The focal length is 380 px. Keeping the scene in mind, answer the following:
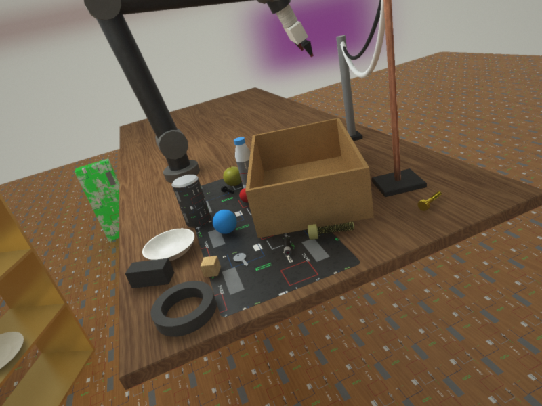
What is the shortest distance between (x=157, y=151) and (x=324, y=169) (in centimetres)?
83.7

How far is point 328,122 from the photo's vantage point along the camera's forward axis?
110.4cm

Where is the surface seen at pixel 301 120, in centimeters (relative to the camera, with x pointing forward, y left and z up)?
(157.9, -12.6, 34.4)

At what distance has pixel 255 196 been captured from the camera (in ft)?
2.626

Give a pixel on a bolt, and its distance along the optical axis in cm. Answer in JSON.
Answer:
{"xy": [426, 204], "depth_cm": 79.3}

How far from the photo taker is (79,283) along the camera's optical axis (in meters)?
2.325

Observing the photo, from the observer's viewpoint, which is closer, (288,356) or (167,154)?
(167,154)

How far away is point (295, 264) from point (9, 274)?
1437 millimetres

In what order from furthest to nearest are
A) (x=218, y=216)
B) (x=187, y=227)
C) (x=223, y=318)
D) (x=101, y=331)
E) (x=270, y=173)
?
(x=101, y=331) → (x=270, y=173) → (x=187, y=227) → (x=218, y=216) → (x=223, y=318)

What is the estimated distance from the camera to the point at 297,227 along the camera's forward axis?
83.6 centimetres

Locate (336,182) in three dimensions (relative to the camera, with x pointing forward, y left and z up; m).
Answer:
(0.786, -0.136, 0.043)

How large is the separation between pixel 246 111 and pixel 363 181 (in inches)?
48.98

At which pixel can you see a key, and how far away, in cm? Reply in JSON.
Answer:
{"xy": [240, 258], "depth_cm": 78.7}

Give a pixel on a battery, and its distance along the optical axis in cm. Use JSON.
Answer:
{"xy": [286, 245], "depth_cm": 77.4}

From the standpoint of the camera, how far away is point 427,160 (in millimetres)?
1012

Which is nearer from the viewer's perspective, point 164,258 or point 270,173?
point 164,258

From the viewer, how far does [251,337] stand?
1656 millimetres

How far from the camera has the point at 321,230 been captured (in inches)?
30.97

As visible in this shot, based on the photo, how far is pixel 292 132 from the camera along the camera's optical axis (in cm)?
111.8

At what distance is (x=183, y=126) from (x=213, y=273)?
4.365 ft
